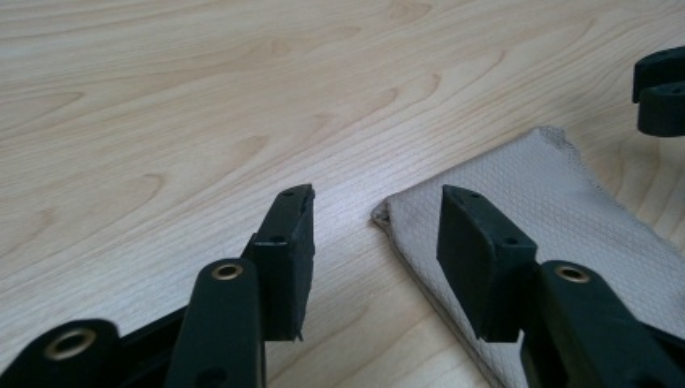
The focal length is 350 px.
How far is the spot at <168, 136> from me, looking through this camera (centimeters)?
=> 16.4 cm
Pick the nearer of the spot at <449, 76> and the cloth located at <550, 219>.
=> the cloth located at <550, 219>
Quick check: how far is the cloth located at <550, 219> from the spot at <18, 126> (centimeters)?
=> 25.3 cm
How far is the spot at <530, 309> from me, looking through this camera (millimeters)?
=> 73 mm
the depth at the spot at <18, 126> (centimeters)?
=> 15.4 cm
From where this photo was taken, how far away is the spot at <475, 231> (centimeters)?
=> 8.1 cm
